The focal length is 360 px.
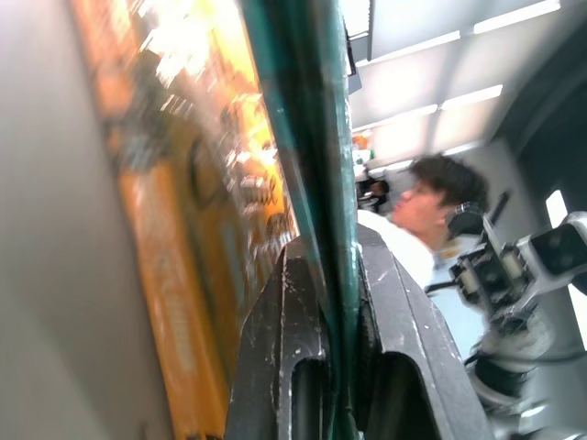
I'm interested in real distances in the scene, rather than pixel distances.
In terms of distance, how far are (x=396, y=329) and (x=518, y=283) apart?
0.307m

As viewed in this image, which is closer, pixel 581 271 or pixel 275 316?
pixel 275 316

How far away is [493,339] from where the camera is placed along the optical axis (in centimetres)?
34.1

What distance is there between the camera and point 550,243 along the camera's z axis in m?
0.299

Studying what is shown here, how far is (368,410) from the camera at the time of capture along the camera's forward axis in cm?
6.5

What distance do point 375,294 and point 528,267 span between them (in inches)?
11.96

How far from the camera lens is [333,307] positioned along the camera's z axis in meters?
0.065

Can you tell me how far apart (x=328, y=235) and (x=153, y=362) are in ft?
0.236

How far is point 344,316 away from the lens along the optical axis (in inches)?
2.57

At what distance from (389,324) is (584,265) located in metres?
0.312

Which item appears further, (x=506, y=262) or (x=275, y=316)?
(x=506, y=262)

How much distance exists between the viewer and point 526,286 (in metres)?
0.305

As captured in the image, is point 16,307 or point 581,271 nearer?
point 16,307

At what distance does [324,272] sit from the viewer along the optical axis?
64 millimetres

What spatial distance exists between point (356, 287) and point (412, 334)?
1.2cm

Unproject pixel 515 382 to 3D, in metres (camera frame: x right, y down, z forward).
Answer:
(0.213, 0.155, 0.342)

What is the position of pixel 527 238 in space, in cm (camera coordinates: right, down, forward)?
(20.6, 1.5, 31.5)

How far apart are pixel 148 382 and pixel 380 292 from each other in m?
0.073

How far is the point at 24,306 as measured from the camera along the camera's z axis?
75 mm

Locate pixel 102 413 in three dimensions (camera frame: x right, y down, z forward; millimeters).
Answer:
(-47, 47, 87)

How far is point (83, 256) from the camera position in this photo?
92 mm
